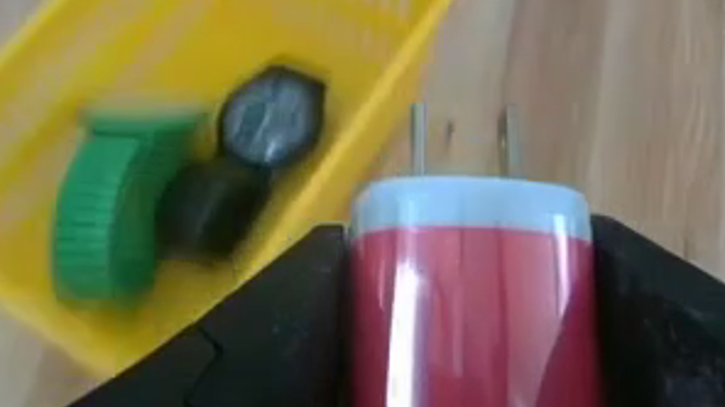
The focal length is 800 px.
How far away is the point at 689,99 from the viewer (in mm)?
279

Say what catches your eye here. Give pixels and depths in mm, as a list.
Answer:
- red plug adapter (473, 354): 85 mm

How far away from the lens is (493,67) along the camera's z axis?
293 mm

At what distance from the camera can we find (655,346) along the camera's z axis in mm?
80

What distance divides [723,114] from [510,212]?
8.59 inches

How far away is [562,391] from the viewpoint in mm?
86

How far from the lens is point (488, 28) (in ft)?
0.988

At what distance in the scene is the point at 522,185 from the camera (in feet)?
0.304

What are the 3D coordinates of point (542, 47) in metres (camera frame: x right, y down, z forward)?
(0.068, -0.059, 0.295)

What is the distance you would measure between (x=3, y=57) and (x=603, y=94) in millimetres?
202

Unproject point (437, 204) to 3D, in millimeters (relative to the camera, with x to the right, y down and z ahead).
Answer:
(9, 0, 91)

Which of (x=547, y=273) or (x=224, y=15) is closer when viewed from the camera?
(x=547, y=273)

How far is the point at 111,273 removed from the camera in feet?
0.752

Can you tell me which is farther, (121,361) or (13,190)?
(13,190)

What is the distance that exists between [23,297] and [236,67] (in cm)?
12.6

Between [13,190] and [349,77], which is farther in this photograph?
[349,77]

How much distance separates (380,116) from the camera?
0.241 m

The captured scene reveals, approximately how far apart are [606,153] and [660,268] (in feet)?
0.634
